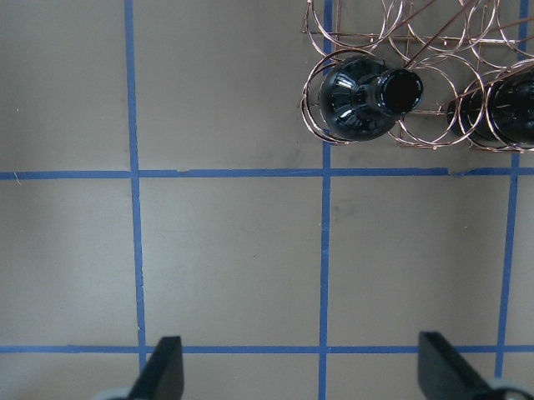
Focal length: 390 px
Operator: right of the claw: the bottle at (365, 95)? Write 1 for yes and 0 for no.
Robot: 1
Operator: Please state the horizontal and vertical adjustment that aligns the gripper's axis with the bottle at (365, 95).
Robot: 2.3in to the right / 4.9in up.
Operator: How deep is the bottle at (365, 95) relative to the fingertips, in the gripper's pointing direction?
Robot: Approx. 5.2in.
